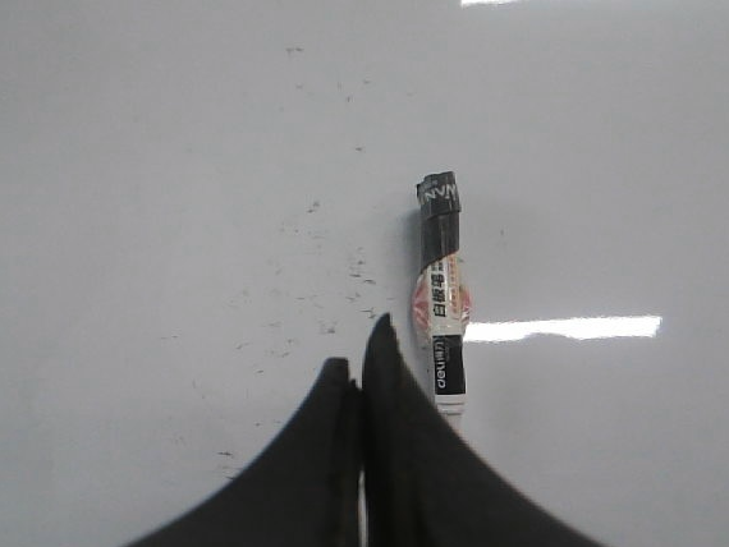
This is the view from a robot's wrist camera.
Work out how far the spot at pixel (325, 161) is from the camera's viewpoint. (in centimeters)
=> Depth: 34.1 centimeters.
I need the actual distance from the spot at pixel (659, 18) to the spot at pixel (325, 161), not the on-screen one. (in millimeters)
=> Roughly 198 millimeters.
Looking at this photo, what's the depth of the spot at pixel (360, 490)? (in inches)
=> Depth: 3.9 inches.
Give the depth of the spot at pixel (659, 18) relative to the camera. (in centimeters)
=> I'd say 34.2 centimeters.
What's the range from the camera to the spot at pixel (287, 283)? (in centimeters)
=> About 33.3 centimeters.
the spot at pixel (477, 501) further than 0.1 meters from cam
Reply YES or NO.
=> NO
